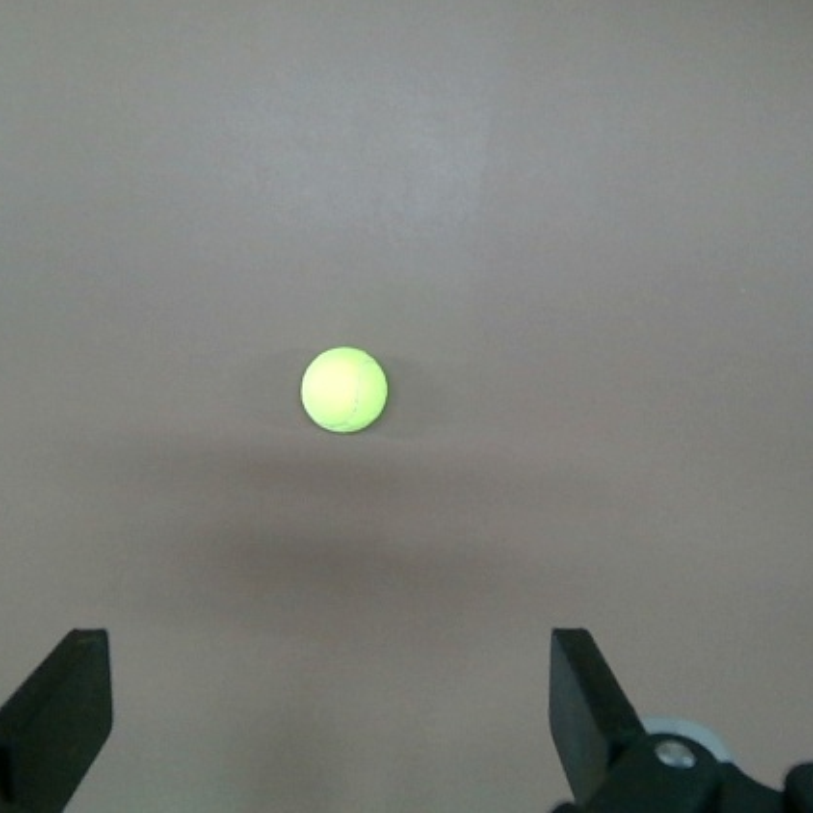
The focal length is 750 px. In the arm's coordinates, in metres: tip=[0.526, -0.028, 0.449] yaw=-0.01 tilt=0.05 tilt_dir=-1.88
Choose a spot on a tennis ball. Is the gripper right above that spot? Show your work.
Tennis ball: pixel (345, 380)
Going straight down, the gripper lands at: (374, 367)
Error right in the image ≈ -0.021 m
Error up in the image ≈ -0.007 m
Image right, in the arm's axes = (cos(yaw), sin(yaw)) = (cos(-0.01), sin(-0.01)) = (1.000, -0.010)
Image up, in the arm's axes = (-sin(yaw), cos(yaw)) = (0.010, 1.000)
Move = error right * image right + error up * image up = -0.021 * (1.000, -0.010) + (-0.007) * (0.010, 1.000) = (-0.021, -0.007) m
New position = tip + move = (0.526, -0.028) + (-0.021, -0.007) = (0.505, -0.035) m
Length of the move = sqrt((-0.021)^2 + (-0.007)^2) = 0.022 m
Lined up (within 0.02 m)? 0.022 >= 0.02, so no
